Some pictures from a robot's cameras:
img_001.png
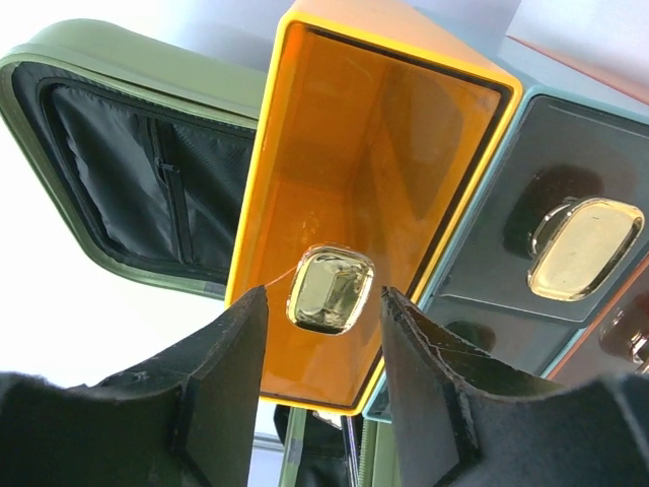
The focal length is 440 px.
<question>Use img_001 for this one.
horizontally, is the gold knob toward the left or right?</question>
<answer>right</answer>
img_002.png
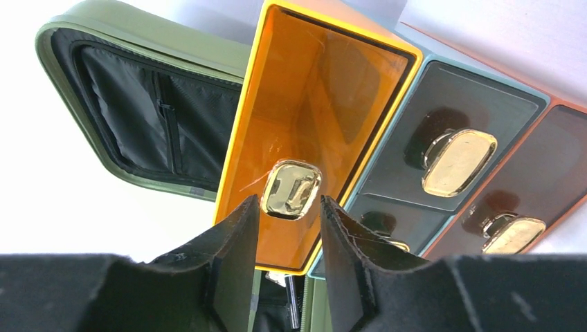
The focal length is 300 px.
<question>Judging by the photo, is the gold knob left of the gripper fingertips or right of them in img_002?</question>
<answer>right</answer>
